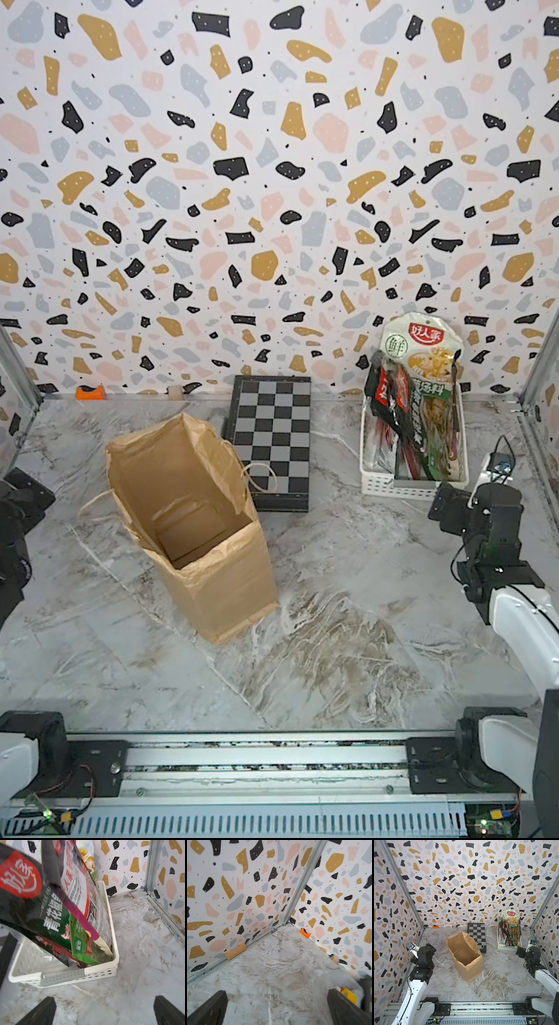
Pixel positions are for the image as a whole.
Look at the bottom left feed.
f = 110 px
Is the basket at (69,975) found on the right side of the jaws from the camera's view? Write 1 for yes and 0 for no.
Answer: 0
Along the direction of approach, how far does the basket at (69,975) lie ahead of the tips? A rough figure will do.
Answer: 8cm
